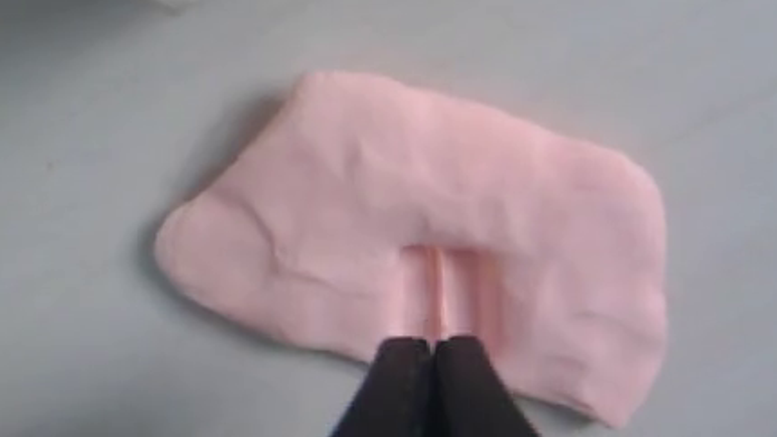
fingertips to the clay seen at (x=393, y=208), forward component along the tool axis only in cm? Roughly is fine. 3 centimetres
